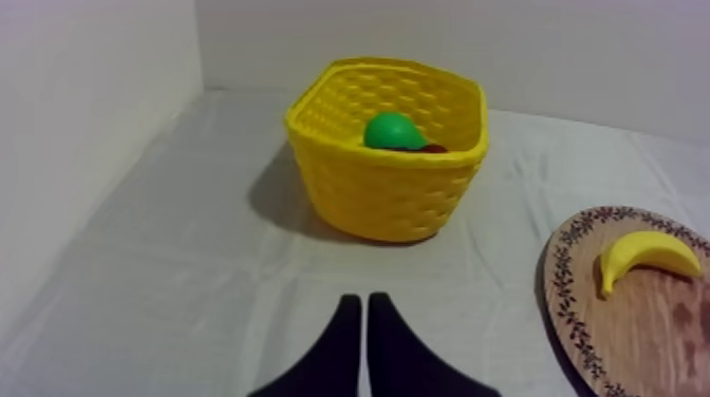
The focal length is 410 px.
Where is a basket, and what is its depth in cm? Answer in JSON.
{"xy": [391, 158], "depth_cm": 31.2}
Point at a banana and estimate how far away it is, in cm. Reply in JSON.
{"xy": [645, 256], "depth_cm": 34.1}
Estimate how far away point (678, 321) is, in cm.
29.2
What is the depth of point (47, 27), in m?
0.29
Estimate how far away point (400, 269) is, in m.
0.37
